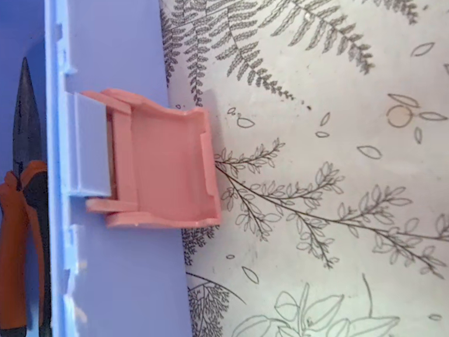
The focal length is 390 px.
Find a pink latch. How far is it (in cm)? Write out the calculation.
Pixel: (160, 160)
Edges: (149, 100), (154, 228)
Span in pixels = sqrt((154 - 149)^2 + (228 - 100)^2) = 128 px
Real span ≈ 4.5 cm
Distance from the camera = focal length * real span / span in pixels = 390 * 4.5 / 128 = 13.7 cm
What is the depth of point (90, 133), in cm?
12.6
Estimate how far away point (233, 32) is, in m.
0.179
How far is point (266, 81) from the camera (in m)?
0.166
